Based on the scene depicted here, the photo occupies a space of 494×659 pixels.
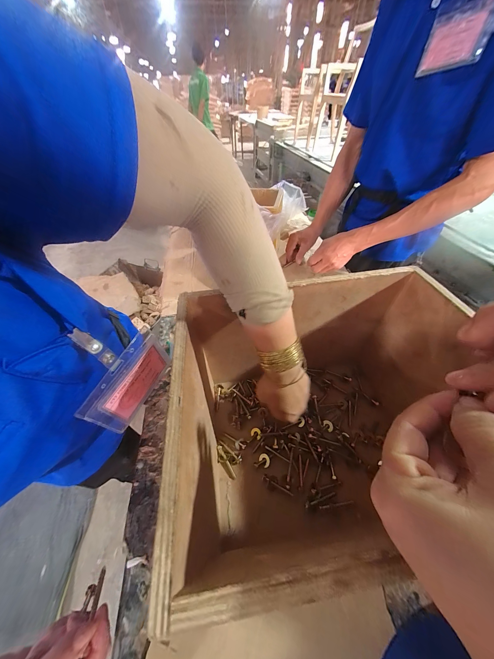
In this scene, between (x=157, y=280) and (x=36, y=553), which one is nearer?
(x=36, y=553)

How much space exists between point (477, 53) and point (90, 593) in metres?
0.948

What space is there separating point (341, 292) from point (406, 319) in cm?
10.8

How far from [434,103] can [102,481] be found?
1121 millimetres

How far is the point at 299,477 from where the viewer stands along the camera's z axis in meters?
0.319

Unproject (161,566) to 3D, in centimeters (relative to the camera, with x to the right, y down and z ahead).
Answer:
(-4.6, 12.7, 11.6)

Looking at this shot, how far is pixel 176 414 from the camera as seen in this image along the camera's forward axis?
17.1cm

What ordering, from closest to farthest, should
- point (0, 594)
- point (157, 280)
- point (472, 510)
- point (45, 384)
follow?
point (472, 510) < point (45, 384) < point (0, 594) < point (157, 280)

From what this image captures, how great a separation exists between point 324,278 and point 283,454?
0.901ft

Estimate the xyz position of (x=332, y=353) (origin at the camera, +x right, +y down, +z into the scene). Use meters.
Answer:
(0.167, 0.047, 0.419)

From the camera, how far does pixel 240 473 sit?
0.333 meters

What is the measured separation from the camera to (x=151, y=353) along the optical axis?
256mm

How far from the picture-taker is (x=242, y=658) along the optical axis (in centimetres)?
23.1

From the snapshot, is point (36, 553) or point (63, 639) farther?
point (36, 553)

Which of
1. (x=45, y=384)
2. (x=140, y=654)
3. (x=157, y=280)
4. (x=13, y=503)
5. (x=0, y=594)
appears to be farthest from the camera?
(x=157, y=280)

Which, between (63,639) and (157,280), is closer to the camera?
(63,639)

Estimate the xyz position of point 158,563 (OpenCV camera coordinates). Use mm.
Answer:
(-47, 126, 117)

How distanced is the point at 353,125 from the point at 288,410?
857 millimetres

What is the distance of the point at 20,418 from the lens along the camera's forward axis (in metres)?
0.166

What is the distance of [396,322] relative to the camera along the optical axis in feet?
1.081

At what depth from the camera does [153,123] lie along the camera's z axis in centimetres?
13.4

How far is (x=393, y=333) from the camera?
1.118ft

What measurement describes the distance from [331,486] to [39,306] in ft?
1.315
